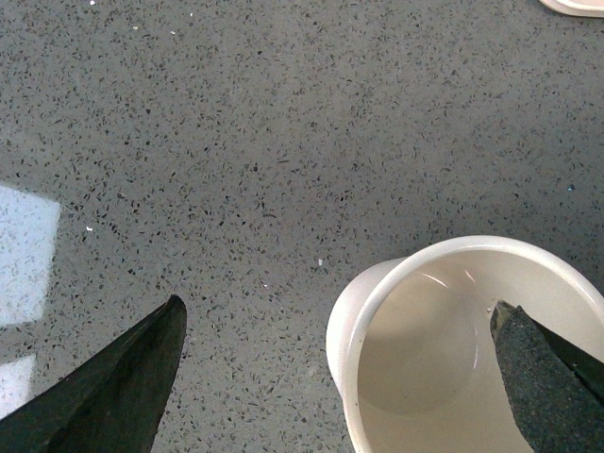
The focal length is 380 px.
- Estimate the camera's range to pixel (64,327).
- 0.19 m.
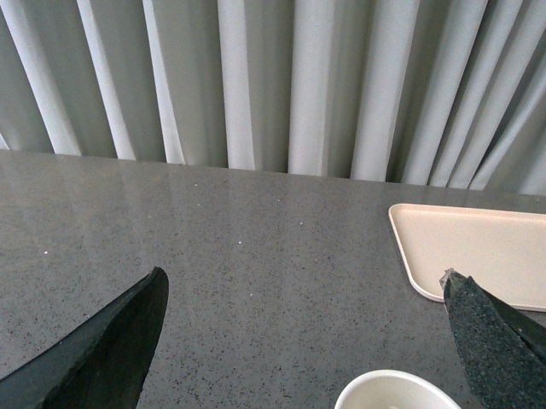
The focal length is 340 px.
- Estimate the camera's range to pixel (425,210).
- 0.59 m.
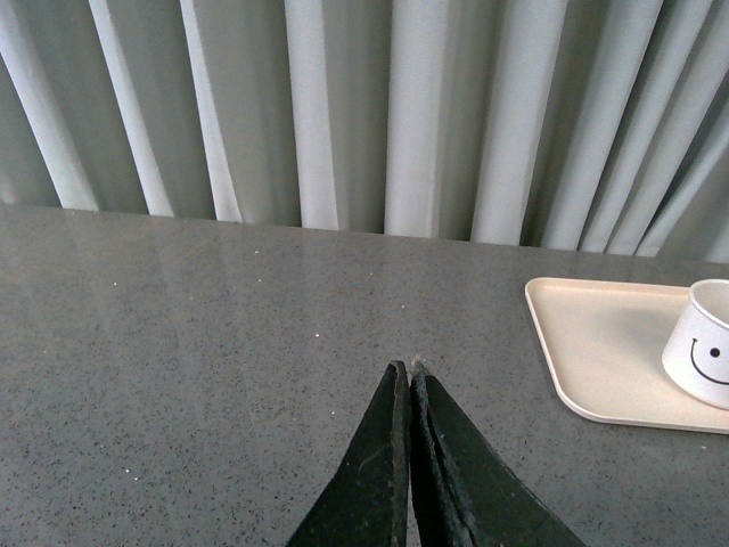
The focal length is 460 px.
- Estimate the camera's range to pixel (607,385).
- 0.42 m.
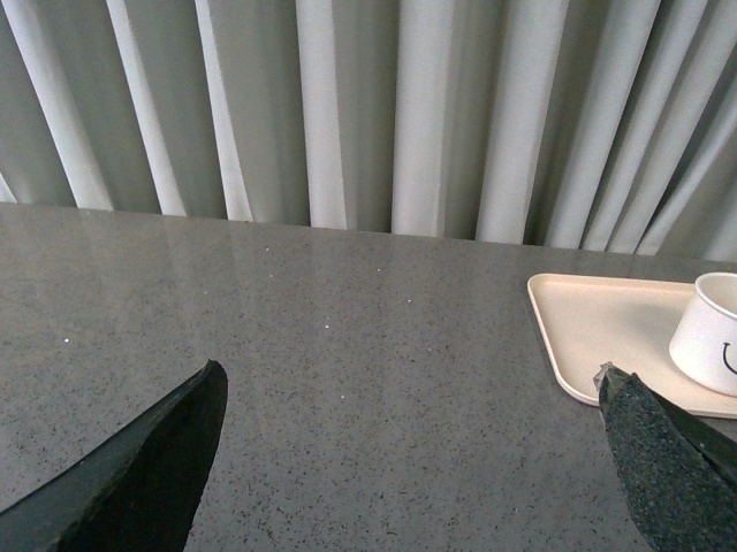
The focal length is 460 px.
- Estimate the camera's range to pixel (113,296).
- 0.55 m.
